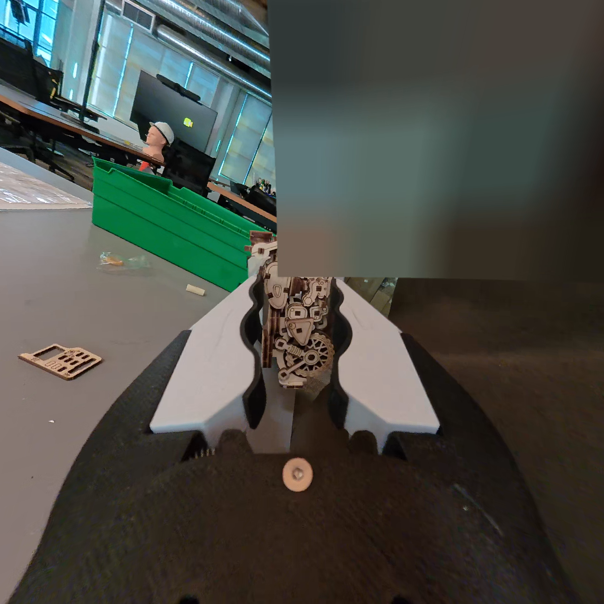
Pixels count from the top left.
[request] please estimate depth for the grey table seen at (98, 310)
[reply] It's 0.253 m away.
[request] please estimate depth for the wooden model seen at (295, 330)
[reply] It's 0.158 m away.
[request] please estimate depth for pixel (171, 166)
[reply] It's 2.930 m away.
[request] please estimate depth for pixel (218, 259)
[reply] It's 0.422 m away.
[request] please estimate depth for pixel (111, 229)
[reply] It's 0.425 m away.
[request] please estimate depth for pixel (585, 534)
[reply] It's 0.104 m away.
